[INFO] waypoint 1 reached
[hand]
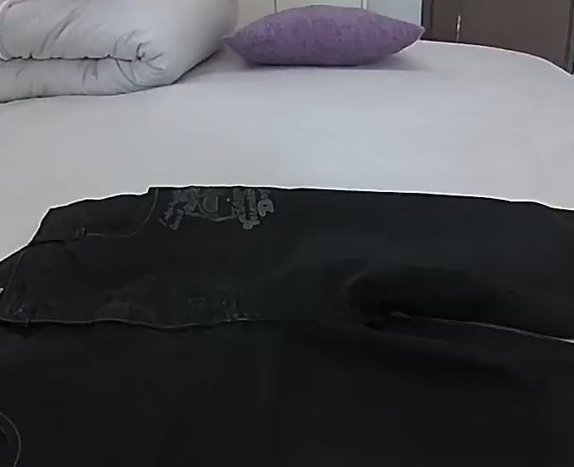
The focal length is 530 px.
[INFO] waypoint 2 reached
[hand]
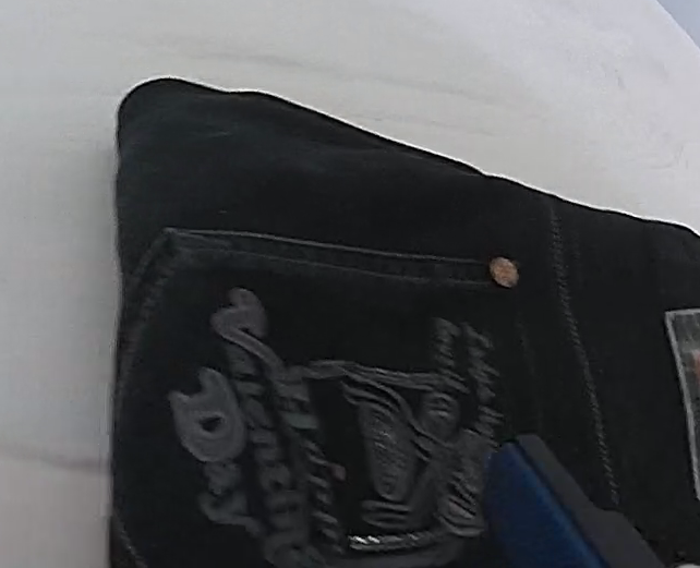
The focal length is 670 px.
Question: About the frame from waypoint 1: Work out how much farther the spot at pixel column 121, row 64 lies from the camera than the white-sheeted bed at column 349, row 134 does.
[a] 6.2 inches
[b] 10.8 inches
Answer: [b] 10.8 inches

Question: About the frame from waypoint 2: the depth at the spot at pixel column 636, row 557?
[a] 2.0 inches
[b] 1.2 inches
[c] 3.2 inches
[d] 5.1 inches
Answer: [c] 3.2 inches

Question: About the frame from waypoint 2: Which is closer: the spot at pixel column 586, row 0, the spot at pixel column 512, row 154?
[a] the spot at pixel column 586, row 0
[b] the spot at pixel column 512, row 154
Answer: [b] the spot at pixel column 512, row 154

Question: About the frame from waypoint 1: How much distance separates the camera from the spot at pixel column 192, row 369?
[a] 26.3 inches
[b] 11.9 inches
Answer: [b] 11.9 inches

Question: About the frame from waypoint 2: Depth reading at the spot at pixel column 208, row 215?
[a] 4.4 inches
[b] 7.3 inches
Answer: [b] 7.3 inches

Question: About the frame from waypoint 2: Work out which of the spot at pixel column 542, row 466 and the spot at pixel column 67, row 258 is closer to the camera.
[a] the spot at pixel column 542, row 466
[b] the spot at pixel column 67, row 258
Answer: [a] the spot at pixel column 542, row 466

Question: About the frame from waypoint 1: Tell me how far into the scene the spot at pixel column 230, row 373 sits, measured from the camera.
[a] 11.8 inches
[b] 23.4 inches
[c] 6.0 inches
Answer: [a] 11.8 inches

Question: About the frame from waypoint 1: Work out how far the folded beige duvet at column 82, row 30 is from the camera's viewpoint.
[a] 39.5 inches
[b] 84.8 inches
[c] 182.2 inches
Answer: [a] 39.5 inches

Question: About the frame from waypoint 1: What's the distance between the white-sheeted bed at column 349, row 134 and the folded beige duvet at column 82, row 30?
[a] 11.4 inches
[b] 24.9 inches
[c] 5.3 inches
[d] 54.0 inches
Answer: [b] 24.9 inches

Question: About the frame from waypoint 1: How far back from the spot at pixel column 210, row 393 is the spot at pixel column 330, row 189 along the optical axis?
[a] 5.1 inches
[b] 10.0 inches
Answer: [b] 10.0 inches

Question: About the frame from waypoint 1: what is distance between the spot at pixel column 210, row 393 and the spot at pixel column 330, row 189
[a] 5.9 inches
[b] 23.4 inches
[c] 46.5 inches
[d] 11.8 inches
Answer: [d] 11.8 inches

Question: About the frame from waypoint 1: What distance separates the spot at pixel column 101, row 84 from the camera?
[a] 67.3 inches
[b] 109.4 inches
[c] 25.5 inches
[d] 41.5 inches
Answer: [d] 41.5 inches

